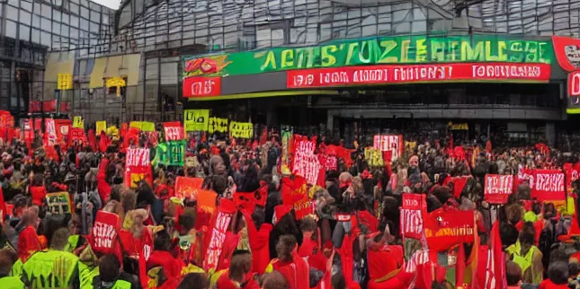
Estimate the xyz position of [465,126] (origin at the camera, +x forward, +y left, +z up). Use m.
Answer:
(37.84, -11.57, 1.17)

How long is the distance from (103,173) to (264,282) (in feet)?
30.1

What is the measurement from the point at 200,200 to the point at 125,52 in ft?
136

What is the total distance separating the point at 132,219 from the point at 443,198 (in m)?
5.34

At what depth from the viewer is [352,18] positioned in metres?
40.5

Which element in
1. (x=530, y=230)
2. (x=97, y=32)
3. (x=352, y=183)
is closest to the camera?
(x=530, y=230)

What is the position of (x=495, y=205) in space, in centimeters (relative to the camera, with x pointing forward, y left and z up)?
(1039, -371, -110)

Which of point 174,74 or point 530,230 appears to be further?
point 174,74

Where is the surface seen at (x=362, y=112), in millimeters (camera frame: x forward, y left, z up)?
(38724, -4933, 2178)

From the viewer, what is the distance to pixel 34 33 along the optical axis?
5001 centimetres

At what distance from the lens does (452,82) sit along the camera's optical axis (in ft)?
112

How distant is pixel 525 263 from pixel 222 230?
3501 millimetres

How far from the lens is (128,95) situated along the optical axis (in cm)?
4638

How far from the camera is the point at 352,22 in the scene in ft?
133

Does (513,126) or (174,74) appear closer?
(513,126)

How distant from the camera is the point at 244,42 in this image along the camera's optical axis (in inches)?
1684

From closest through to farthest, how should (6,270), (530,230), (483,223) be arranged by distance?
(6,270), (530,230), (483,223)

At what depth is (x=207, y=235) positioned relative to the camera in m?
6.84

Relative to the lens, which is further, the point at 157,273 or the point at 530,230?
the point at 530,230

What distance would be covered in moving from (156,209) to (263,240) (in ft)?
11.0

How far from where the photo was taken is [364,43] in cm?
3474

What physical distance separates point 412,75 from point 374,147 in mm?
17709

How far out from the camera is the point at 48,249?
19.6ft
